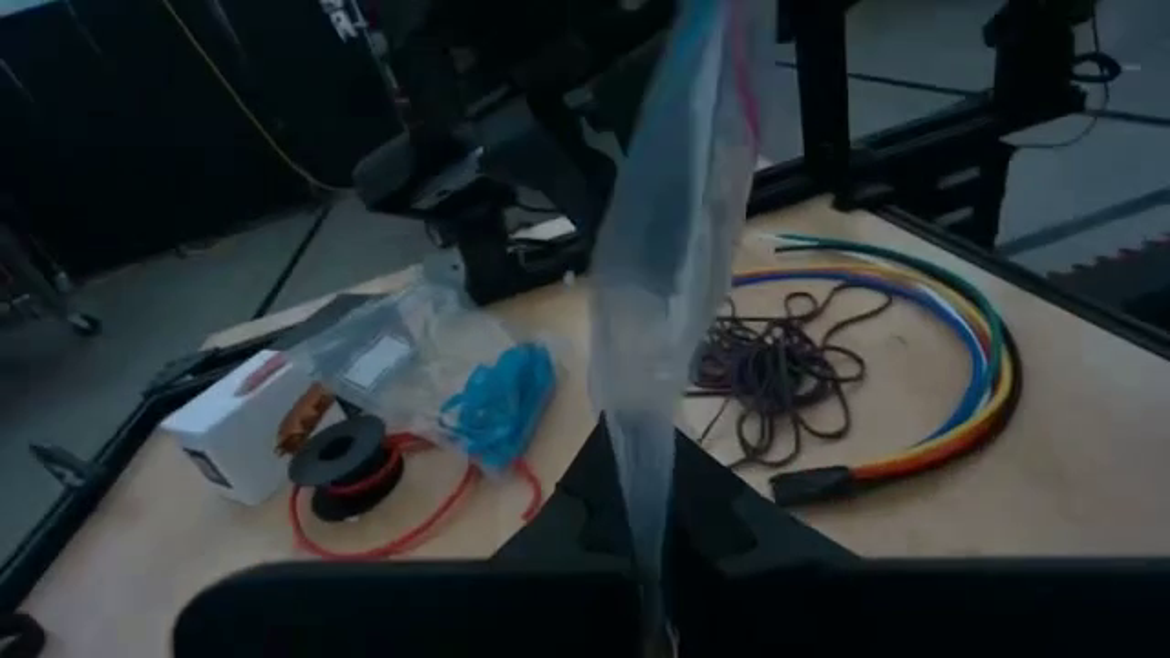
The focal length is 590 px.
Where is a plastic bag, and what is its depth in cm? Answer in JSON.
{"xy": [421, 359], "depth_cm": 41.6}
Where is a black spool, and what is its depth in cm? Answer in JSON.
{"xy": [342, 457], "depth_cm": 38.6}
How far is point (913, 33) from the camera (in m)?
3.755
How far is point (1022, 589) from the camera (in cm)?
3.6
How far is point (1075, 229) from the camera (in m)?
1.734
